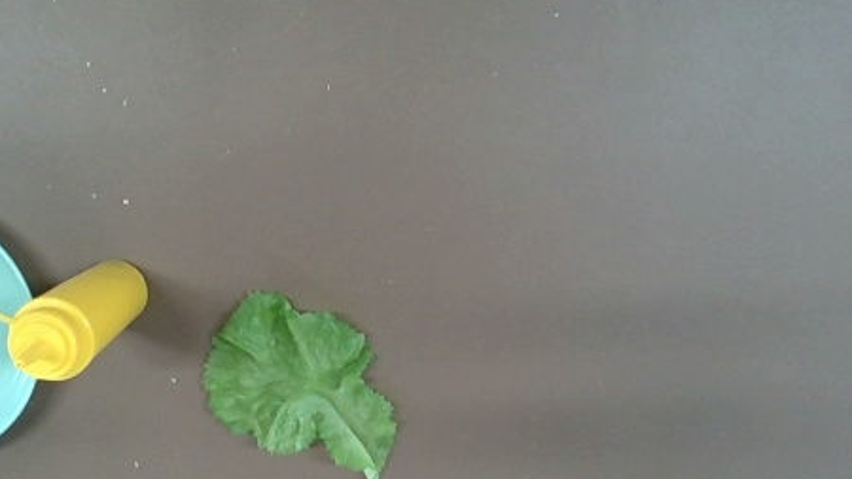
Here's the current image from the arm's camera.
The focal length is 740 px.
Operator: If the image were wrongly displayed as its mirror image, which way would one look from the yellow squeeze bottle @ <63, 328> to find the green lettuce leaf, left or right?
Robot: Left.
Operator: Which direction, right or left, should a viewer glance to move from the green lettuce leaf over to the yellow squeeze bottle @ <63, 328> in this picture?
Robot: Left.
